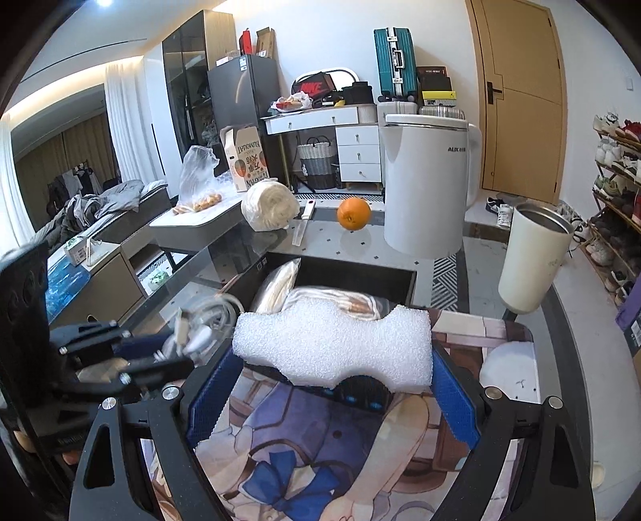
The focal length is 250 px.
Looking at this photo, what's the depth of the spot at (428, 142)? Answer: 27.2 centimeters.
Looking at this photo, what's the depth of the spot at (241, 184)? Answer: 112.9 centimeters.
Looking at this photo, what's the depth of the spot at (494, 123)? Answer: 148.3 centimeters.
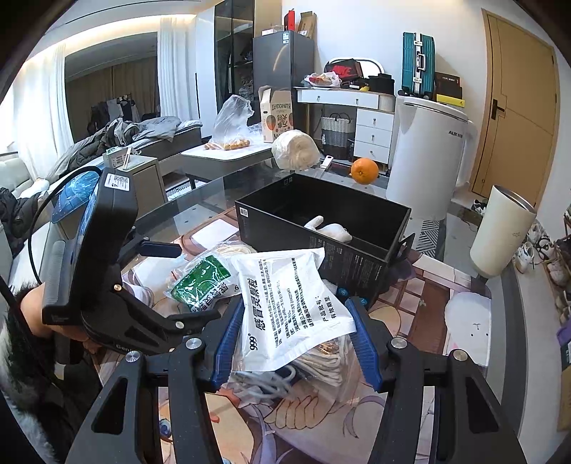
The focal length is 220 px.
Looking at this photo, what's the depth of the spot at (445, 376)? Answer: 5.8 centimeters.
Looking at this photo, what's the depth of the spot at (440, 179)? Answer: 32.0 centimeters.
Looking at this photo, what's the depth of the spot at (367, 110)? Answer: 157.6 centimeters.
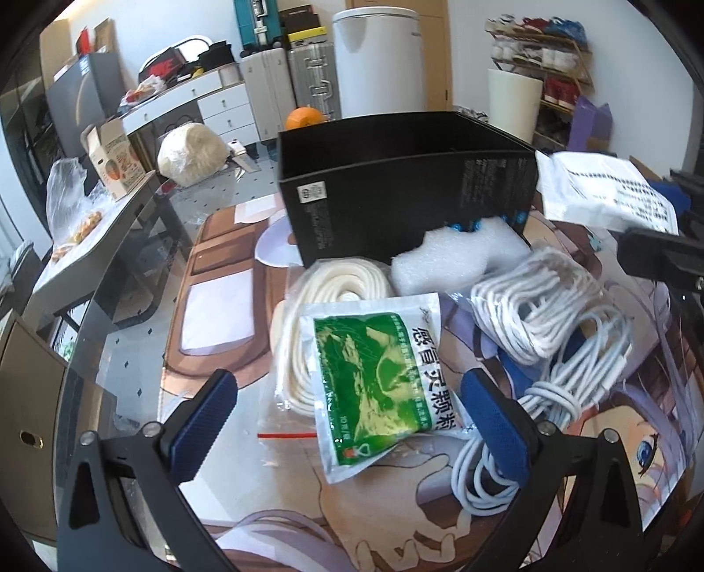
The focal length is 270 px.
Looking at this photo, what's the depth of the spot at (434, 102)? Answer: 200.7 centimeters.
Looking at this photo, what's the depth of the spot at (175, 335)? Answer: 15.7 centimeters.
Looking at this photo, what's the depth of the spot at (308, 360)? Answer: 11.4 centimeters.
